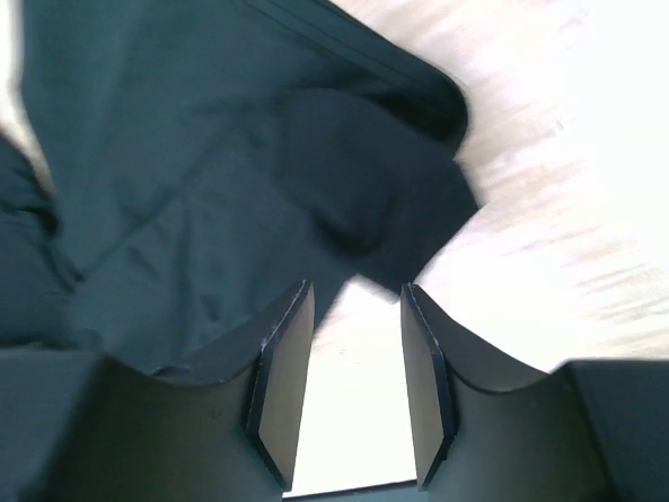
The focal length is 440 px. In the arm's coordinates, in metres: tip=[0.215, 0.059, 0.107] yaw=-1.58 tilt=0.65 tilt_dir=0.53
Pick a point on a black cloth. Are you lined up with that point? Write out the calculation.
Black cloth: at (244, 146)
Going straight down, the gripper lands at: (417, 225)
Gap right in the image ~ -0.105 m
Gap up in the image ~ 0.033 m
Image right, in the arm's axes = (cos(yaw), sin(yaw)) = (cos(-1.58), sin(-1.58)) = (-0.009, -1.000)
Image up, in the arm's axes = (-sin(yaw), cos(yaw)) = (1.000, -0.009)
Move = gap right * image right + gap up * image up = -0.105 * (-0.009, -1.000) + 0.033 * (1.000, -0.009) = (0.034, 0.105) m
Goal = tip + move = (0.215, 0.059) + (0.034, 0.105) = (0.249, 0.164) m
Distance to move = sqrt(0.034**2 + 0.105**2) = 0.110 m
Lined up (within 0.02 m)? 0.110 >= 0.02, so no
